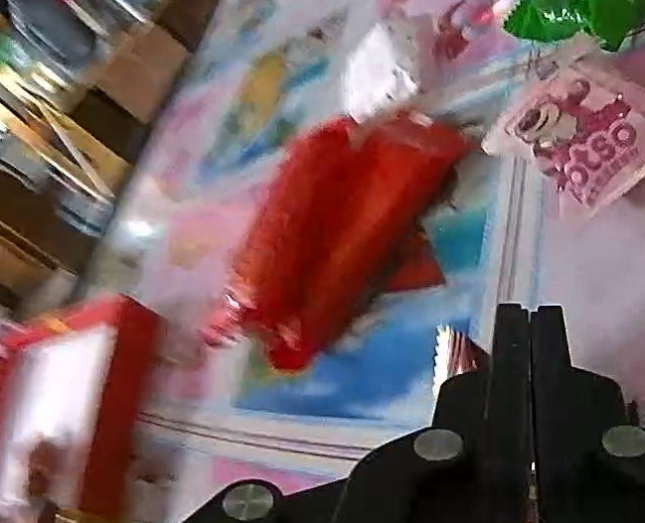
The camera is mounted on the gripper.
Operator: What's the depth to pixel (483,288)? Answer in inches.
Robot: 7.4 inches
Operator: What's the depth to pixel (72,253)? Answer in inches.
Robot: 152.4 inches
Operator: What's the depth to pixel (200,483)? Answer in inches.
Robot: 10.2 inches
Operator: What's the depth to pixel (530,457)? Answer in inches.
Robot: 3.1 inches
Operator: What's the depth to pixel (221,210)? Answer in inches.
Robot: 14.7 inches
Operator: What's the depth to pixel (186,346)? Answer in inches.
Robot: 12.8 inches
